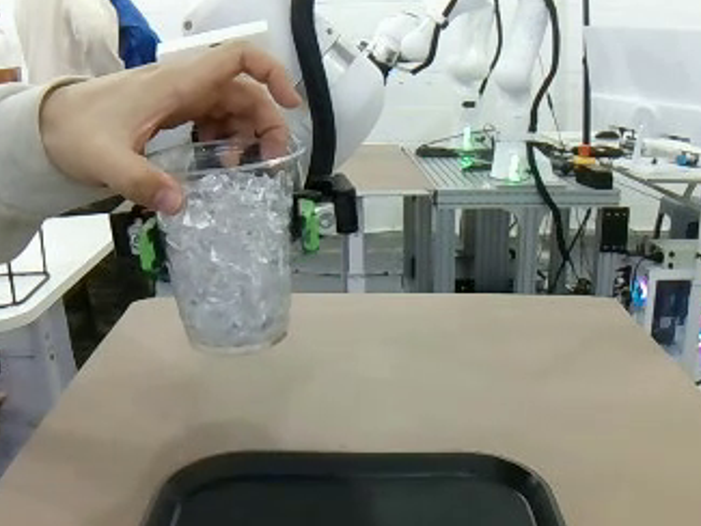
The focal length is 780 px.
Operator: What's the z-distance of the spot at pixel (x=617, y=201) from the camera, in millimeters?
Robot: 2337mm
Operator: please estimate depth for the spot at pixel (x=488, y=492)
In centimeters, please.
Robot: 51.6cm
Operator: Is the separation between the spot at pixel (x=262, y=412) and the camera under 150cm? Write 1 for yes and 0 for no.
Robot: 1
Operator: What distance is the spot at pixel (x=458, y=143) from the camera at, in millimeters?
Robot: 2982mm
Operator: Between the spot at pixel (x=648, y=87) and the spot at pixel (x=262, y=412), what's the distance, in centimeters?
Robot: 208.5cm
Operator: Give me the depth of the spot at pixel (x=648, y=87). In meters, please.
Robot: 2.327m
